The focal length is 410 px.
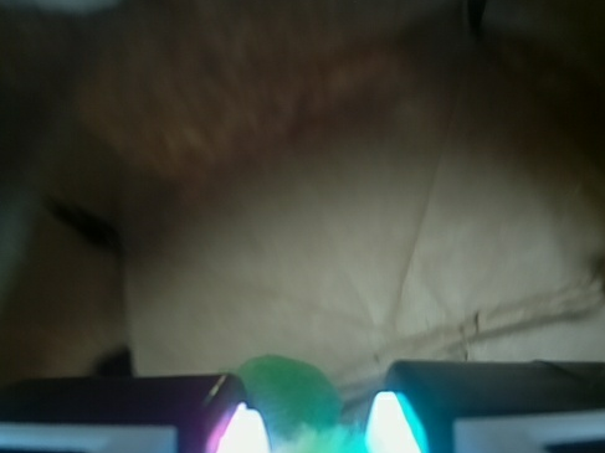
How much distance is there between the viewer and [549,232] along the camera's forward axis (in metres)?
0.11

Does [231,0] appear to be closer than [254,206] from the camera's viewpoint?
Yes

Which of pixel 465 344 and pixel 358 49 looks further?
pixel 358 49

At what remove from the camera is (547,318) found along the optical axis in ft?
0.36

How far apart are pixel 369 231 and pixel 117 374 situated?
9.3 cm

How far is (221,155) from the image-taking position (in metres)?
0.15

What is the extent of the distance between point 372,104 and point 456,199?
4.7 centimetres

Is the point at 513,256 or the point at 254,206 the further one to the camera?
the point at 254,206

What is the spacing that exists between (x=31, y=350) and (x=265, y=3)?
0.391 ft

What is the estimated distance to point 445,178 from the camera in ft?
0.43

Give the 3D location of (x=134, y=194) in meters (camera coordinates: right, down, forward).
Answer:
(-0.061, -0.012, 0.150)

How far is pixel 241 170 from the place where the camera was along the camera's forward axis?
153mm

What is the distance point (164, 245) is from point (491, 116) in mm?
121

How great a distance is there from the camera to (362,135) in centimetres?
14.6

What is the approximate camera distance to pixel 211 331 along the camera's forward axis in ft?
0.43

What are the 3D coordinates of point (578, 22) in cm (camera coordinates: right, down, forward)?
(7.5, -5.6, 10.9)

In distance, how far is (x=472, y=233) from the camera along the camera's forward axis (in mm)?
122
